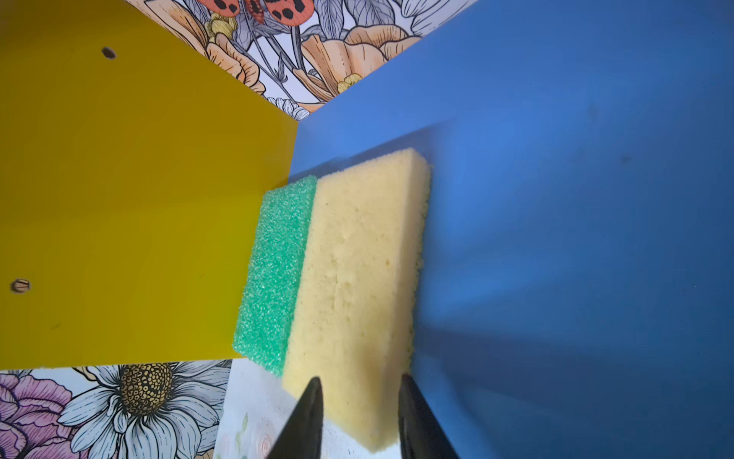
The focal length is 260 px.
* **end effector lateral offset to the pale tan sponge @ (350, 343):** 3mm to the left
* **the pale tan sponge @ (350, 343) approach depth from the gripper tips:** 20mm
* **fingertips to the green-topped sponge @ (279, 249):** 107mm
